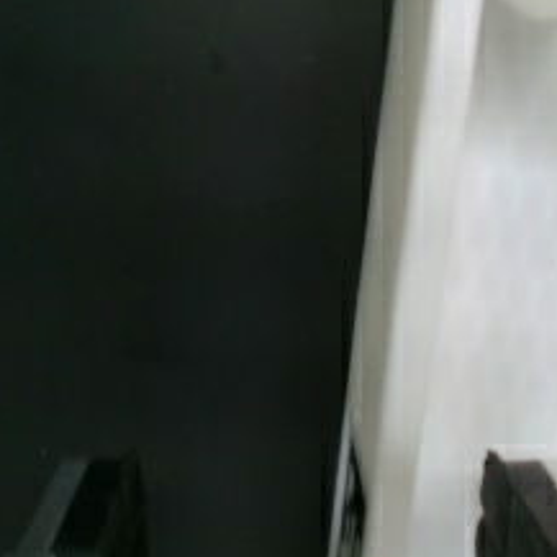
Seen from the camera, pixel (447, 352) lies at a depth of 91 millimeters.
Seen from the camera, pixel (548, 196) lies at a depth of 87 millimeters.
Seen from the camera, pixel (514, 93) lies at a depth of 85 millimeters.
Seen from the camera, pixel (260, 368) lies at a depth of 95 millimeters.
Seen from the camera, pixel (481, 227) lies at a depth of 88 millimeters.
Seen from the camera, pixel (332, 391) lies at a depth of 95 millimeters.
